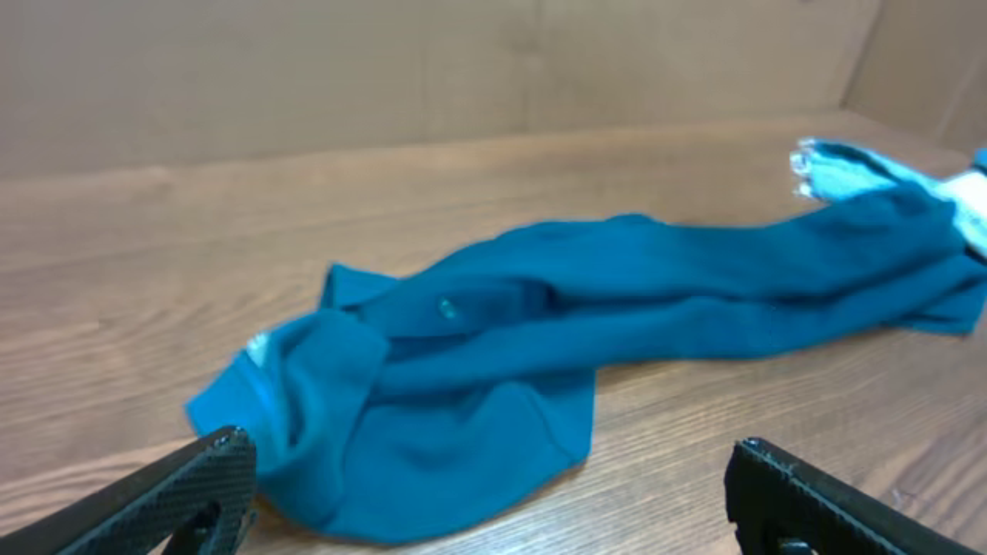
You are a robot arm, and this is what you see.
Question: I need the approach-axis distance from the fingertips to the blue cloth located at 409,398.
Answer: About 17.9 cm.

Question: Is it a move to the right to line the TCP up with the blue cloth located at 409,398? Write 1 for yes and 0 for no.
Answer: 0

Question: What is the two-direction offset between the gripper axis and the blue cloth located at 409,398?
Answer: 5.4 cm left and 13.4 cm down.

